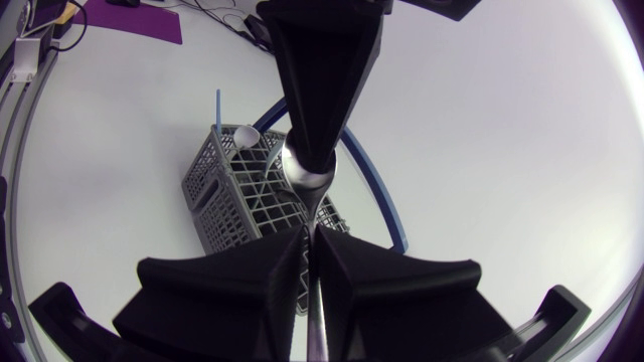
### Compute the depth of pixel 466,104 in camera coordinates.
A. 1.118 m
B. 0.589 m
B. 0.589 m

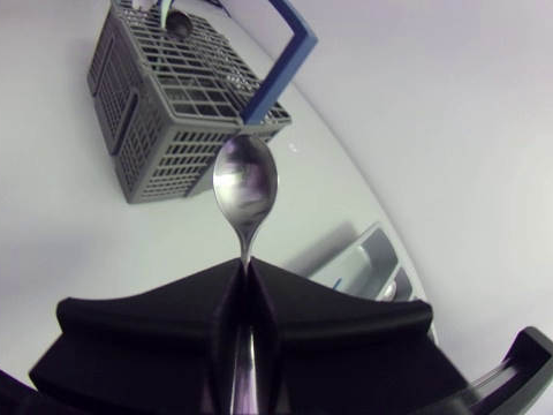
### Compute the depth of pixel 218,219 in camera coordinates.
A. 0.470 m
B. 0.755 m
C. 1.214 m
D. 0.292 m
D. 0.292 m

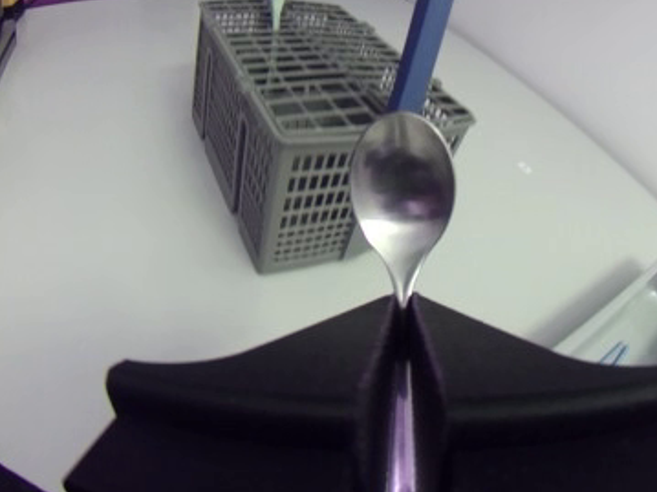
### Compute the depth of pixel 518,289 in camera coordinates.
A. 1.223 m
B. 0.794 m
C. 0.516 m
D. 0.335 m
D. 0.335 m

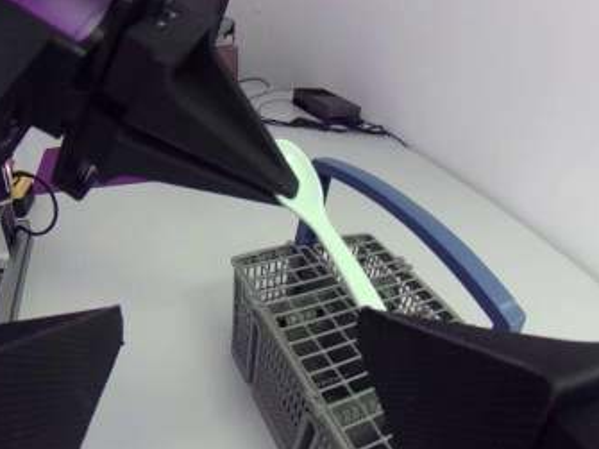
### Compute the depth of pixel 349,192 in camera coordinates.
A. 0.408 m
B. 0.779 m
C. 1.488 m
B. 0.779 m

